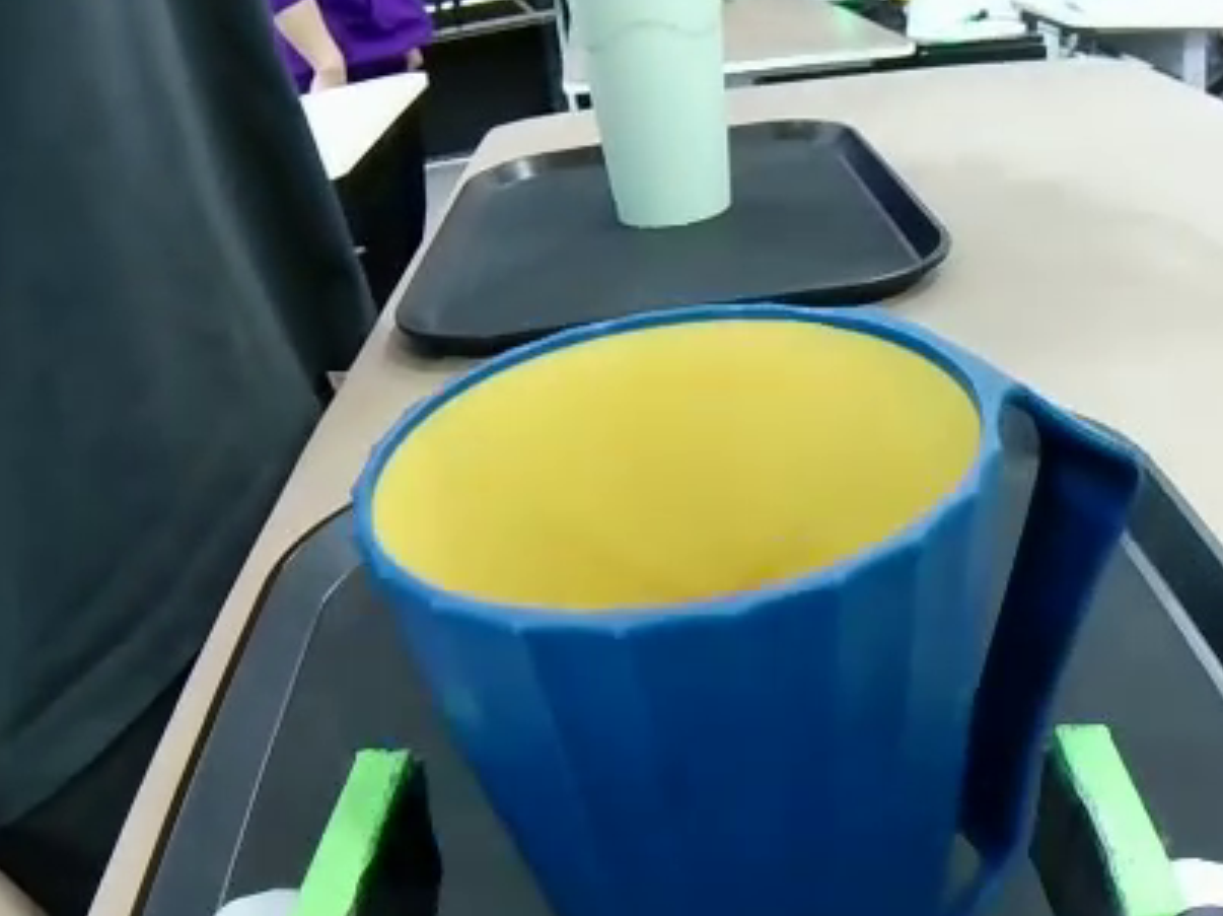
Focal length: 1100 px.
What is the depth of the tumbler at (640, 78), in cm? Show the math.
True size ≈ 7.4 cm
Edges: (588, 84), (724, 71)
Size in the image = √((724 − 588)² + (84 − 71)²) = 137 px
Depth = focal length × true size ÷ size in the image = 1100 × 7.4 ÷ 137 = 59.4 cm
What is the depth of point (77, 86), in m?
0.305
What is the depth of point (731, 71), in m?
1.697
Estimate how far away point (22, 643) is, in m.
0.298
